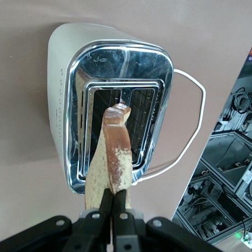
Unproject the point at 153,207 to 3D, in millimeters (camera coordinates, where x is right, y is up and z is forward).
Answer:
(111, -332, 827)

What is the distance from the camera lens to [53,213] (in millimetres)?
594

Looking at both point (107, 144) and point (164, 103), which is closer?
point (107, 144)

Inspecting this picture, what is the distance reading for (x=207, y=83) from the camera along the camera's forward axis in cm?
58.5

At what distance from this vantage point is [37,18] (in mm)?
335

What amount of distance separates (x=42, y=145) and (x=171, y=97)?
34.9 centimetres

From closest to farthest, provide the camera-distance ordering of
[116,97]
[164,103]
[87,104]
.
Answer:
[87,104] < [116,97] < [164,103]

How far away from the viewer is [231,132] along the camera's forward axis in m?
2.065

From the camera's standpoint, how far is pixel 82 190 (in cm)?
32.7

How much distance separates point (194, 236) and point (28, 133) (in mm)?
414

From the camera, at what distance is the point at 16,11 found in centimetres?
31.9

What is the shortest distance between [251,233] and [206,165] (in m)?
0.949

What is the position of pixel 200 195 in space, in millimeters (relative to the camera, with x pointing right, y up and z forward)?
(931, -866, 2516)

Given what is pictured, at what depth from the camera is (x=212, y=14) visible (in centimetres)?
47.4

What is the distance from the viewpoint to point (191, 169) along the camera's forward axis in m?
0.802

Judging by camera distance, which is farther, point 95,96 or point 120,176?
point 95,96

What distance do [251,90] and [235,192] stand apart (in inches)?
39.71
